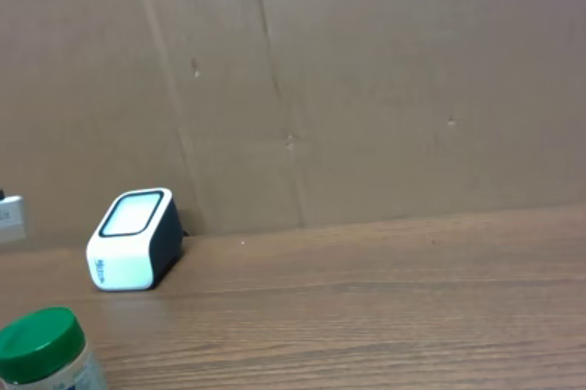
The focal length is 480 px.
(1) Which half, bottom or top, does the white barcode scanner occupy after the frame is given a three-quarter turn clockwise?
Solution: bottom
(2) Cutting away the image from the top down, is the green-lidded jar gone before the white barcode scanner?
Solution: no
(3) A list sorted from nearest to farthest from the camera puts the white barcode scanner before the green-lidded jar. Is that order wrong or correct?
Solution: wrong
